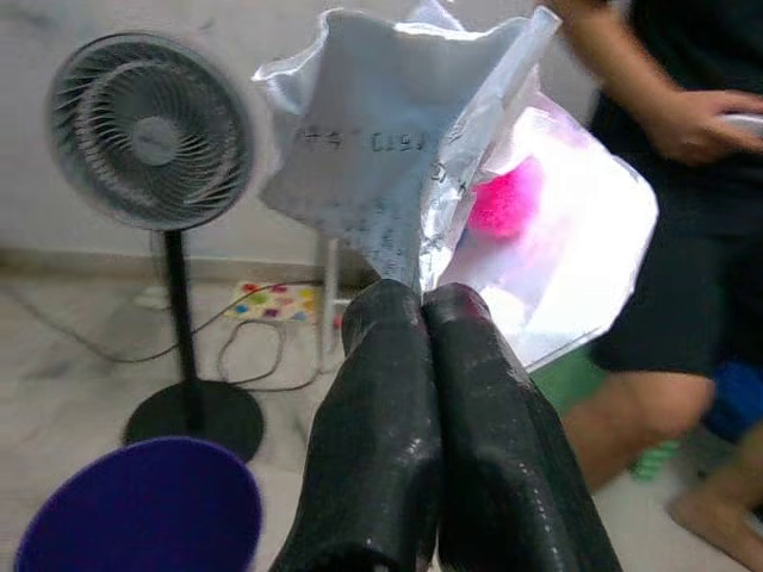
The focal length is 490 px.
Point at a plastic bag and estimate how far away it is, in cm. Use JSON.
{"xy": [554, 285], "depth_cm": 13.0}
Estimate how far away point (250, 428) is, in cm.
104.7
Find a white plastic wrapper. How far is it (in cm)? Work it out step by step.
Location: (390, 110)
Opposite edges: (289, 58), (485, 153)
Size in pixels = sqrt((485 - 289)^2 + (153 - 58)^2) = 218 px
True size ≈ 5.1 cm
Depth = focal length * true size / size in pixels = 490 * 5.1 / 218 = 11.5 cm
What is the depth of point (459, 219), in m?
0.11
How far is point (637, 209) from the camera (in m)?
0.13
